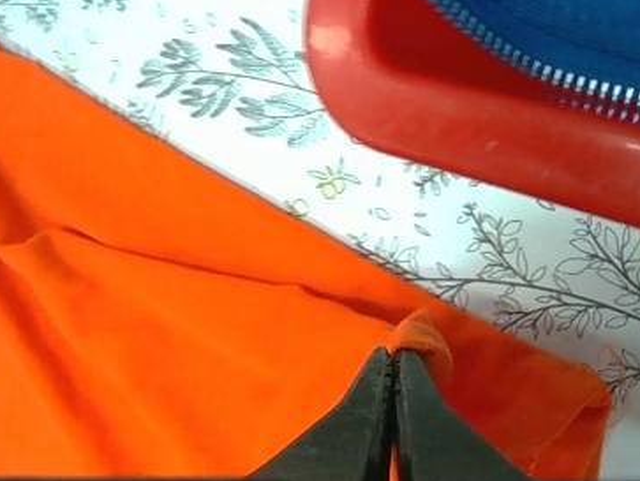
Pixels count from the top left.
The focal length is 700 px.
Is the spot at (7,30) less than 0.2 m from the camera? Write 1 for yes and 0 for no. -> 0
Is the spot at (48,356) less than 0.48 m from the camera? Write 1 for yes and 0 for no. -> 1
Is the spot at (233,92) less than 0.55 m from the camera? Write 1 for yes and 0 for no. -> 1
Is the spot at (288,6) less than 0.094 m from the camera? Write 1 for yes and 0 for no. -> 0
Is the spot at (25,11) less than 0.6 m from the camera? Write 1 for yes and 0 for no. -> 1
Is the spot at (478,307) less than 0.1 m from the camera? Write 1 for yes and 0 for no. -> 0
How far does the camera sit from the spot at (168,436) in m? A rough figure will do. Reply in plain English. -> From the viewpoint of this photo, the spot at (168,436) is 0.25 m away.
